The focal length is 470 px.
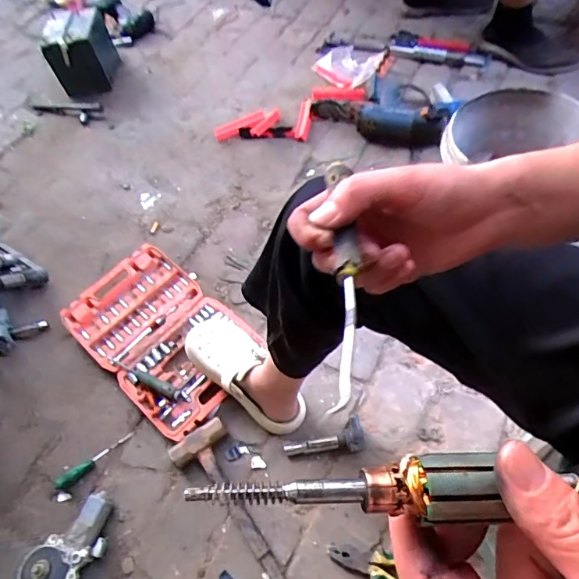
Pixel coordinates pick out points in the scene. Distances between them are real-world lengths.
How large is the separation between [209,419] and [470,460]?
73.7 cm

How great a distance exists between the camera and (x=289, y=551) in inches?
28.65

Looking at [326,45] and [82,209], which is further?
[326,45]

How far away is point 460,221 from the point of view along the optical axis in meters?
0.279

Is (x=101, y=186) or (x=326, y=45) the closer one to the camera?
(x=101, y=186)

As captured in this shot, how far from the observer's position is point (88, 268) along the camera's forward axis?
3.536 ft

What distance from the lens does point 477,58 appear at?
4.409ft

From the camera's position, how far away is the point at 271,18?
1.642m

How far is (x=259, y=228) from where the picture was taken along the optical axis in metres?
1.113

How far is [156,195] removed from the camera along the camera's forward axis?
1190 mm

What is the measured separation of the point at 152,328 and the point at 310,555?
50.6cm

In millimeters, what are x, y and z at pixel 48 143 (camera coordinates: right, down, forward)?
(-716, -435, 1392)

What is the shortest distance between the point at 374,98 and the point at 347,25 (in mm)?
416

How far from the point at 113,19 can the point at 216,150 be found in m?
0.821

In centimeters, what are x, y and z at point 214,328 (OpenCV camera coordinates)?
(-13.9, 7.3, 87.0)

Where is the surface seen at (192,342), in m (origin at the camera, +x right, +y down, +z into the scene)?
(-0.173, 0.095, 0.836)

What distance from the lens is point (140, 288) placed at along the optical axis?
3.303 ft

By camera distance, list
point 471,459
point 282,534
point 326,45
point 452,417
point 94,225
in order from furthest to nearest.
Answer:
point 326,45, point 94,225, point 452,417, point 282,534, point 471,459

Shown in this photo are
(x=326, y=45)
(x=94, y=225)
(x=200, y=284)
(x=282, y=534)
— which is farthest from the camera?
(x=326, y=45)

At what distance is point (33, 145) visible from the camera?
4.602 ft

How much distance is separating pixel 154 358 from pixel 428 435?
526 mm

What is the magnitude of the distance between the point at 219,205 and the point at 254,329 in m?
0.383

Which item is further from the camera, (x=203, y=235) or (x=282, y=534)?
(x=203, y=235)
